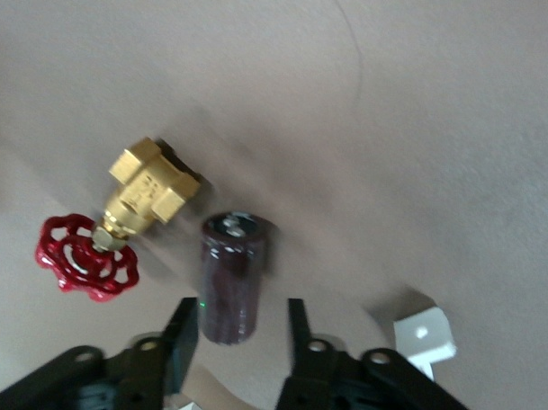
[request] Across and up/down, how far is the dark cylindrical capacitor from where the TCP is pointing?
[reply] 2 mm to the left, then 28 mm up.
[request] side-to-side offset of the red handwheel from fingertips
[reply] 69 mm to the left.
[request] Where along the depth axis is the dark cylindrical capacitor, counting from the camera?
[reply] Approximately 156 mm.
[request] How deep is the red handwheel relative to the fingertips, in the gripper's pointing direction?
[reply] Approximately 6 mm.
